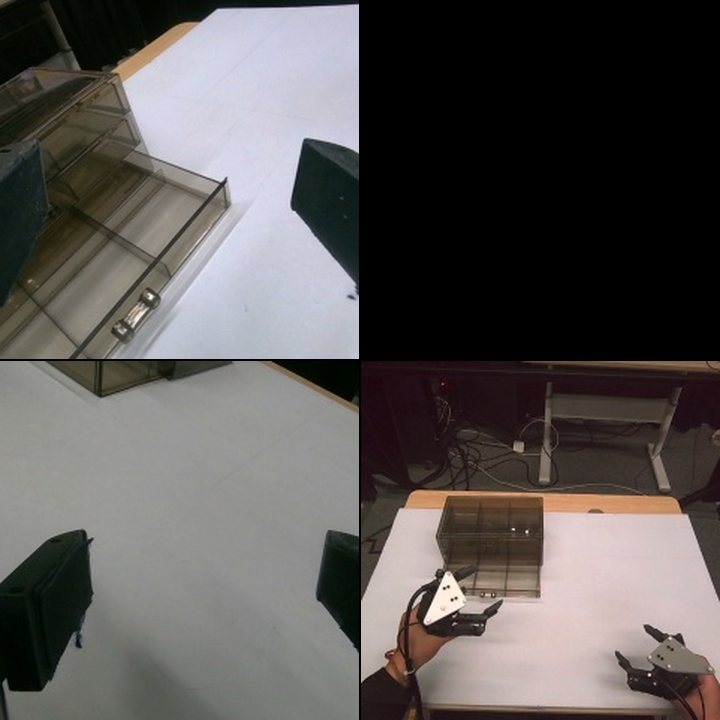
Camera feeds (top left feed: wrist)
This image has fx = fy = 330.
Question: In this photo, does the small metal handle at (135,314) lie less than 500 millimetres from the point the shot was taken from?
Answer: Yes

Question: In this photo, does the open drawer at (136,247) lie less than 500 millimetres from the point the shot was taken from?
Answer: Yes

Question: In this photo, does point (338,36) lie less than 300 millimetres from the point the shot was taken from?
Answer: No

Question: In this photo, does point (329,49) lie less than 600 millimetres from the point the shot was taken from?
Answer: Yes

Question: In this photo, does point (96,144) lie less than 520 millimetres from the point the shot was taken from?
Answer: Yes

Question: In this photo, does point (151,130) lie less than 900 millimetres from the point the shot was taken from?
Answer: Yes

